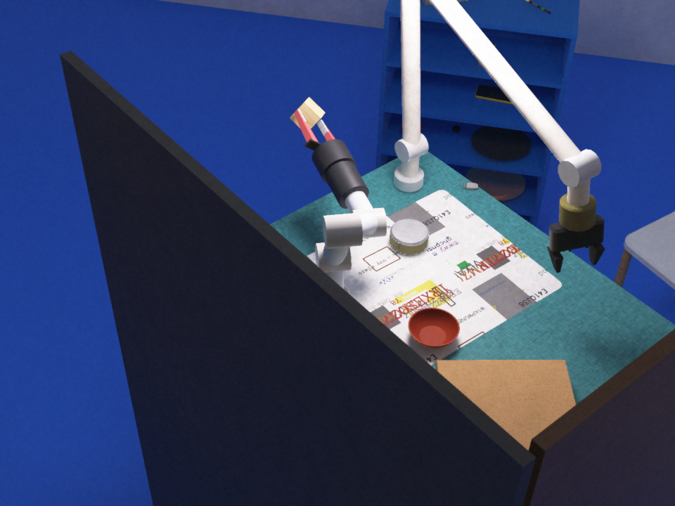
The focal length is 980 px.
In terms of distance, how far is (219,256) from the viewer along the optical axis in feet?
4.71

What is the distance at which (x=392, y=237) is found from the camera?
2.10 metres

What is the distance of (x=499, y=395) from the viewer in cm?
178.2

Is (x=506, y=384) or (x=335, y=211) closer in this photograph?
(x=506, y=384)

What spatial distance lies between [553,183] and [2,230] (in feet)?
6.81

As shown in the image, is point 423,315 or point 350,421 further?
point 423,315

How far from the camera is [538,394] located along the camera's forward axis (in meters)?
1.78

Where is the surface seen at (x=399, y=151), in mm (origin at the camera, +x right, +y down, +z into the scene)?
(139, -230, 2208)

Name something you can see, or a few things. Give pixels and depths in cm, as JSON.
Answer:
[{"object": "bowl", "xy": [433, 327], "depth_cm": 195.5}, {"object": "can", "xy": [408, 237], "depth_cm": 210.1}]

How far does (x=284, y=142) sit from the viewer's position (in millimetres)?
3940

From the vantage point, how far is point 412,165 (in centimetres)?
222.2

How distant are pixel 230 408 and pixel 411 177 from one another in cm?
79.1

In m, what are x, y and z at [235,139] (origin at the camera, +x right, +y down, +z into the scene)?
(-0.414, -0.459, 3.947)

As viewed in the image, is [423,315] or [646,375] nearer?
[646,375]

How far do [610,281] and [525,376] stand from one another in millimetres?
378

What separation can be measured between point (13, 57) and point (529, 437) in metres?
3.39

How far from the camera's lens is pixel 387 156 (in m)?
3.57

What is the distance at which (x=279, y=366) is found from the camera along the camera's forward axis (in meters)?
1.44
